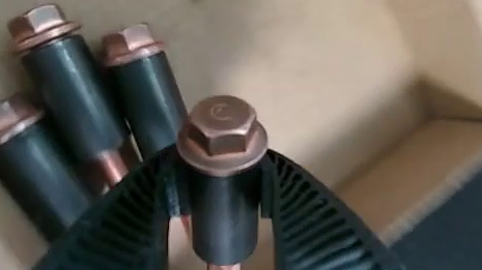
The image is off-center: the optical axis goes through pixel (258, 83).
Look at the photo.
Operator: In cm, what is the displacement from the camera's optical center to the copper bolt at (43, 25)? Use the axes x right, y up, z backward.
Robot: (-6.6, 1.8, -14.4)
